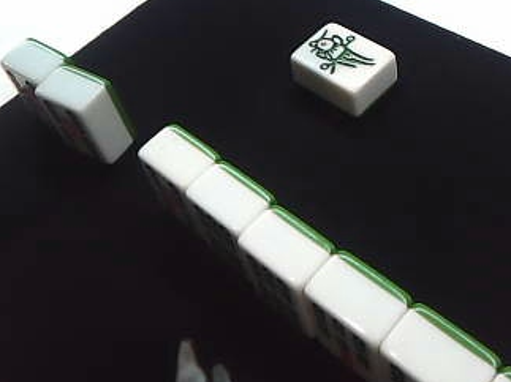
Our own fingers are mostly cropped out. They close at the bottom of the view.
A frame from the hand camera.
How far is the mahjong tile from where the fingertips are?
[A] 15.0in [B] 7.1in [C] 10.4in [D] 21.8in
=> [C]
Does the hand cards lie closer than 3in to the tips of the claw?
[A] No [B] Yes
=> [A]
